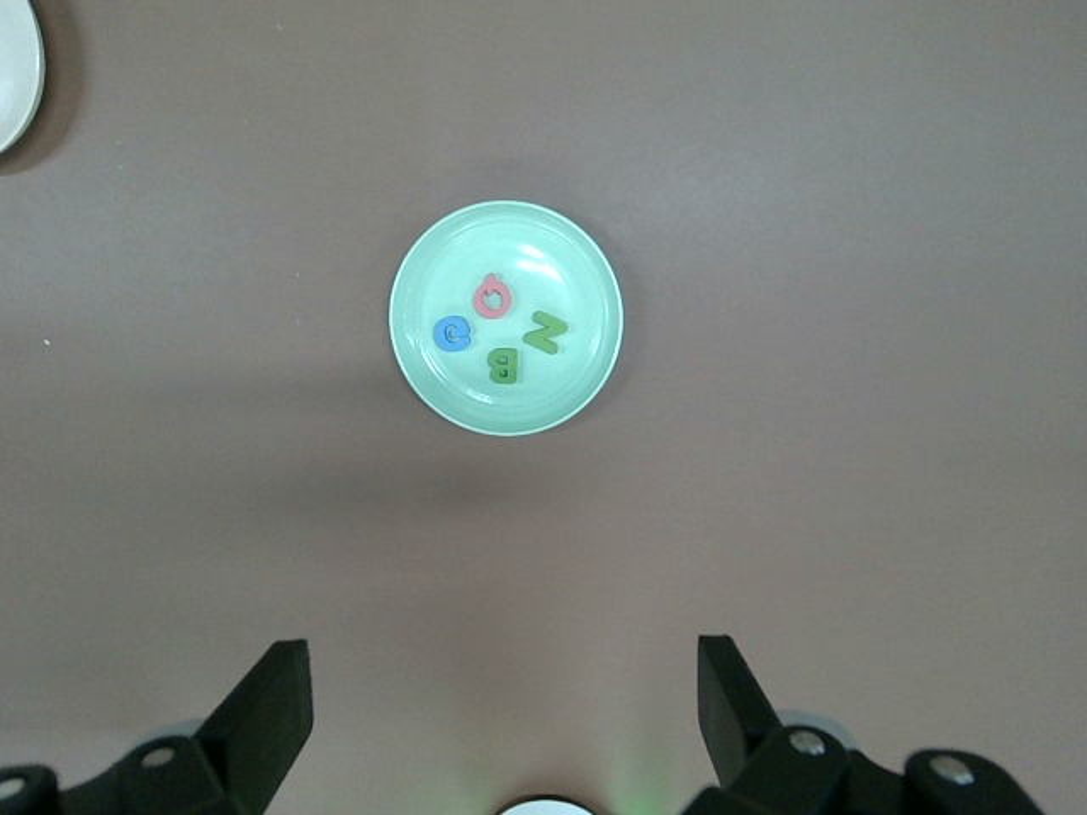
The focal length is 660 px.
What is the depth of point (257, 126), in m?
0.56
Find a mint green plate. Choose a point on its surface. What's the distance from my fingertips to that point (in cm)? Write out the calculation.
Where the fingertips would meet: at (504, 649), depth ≈ 16.4 cm
Mint green plate: at (503, 304), depth ≈ 57.6 cm
Ahead = object depth - fingertip depth = 57.6 - 16.4 = 41.2 cm
Right of the fingertips ≈ -2.8 cm
Down from the fingertips ≈ -15.2 cm
Straight-line distance = √(ahead² + right² + down²) = √(41.2² + (-2.8)² + (-15.2)²) = 44.0 cm
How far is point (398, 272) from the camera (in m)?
0.55
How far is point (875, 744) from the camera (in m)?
0.65
